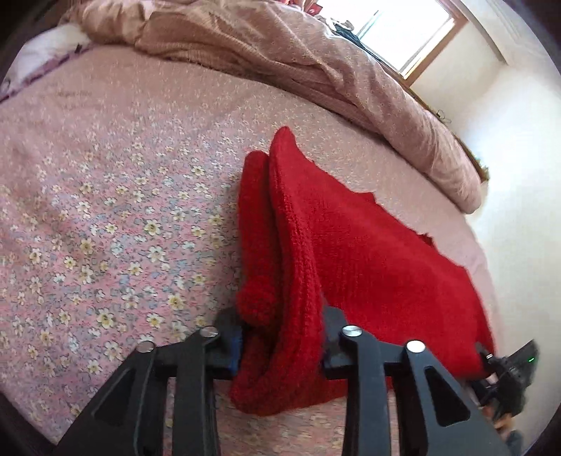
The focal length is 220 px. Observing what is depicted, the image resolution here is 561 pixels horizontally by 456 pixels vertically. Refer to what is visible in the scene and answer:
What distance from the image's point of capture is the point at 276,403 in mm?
66

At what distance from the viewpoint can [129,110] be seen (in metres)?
0.176

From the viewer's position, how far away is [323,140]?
33.5cm

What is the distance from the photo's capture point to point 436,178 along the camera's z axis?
22.14 inches

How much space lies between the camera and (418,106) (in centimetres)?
42.9

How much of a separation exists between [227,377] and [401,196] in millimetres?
424

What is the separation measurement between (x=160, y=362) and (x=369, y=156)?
1.499 ft

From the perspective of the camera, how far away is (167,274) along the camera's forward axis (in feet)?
0.394

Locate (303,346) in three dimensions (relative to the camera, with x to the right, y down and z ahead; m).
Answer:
(0.008, 0.041, 0.071)

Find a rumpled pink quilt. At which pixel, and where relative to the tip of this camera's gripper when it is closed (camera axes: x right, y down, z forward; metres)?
(315, 63), offset (0.071, -0.375, 0.192)

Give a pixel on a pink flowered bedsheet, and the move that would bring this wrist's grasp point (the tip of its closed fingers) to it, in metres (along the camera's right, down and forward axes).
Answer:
(105, 210), offset (-0.125, -0.053, -0.015)

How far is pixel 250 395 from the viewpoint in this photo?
6.8cm

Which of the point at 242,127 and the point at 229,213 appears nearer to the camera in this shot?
the point at 229,213

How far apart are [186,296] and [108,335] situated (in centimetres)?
5.7

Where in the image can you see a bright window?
[410, 31]

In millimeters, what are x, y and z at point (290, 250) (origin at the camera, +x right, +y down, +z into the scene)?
(5, 7, 99)

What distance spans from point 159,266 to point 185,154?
0.376ft

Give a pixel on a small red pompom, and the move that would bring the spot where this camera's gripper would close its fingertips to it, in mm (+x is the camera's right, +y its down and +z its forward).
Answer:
(254, 301), offset (-11, -5, -38)

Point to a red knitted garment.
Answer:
[368, 245]

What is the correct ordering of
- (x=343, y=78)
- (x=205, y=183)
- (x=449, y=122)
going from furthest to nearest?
1. (x=449, y=122)
2. (x=343, y=78)
3. (x=205, y=183)

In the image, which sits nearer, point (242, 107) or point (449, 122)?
point (242, 107)

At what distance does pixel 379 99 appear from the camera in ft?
1.269
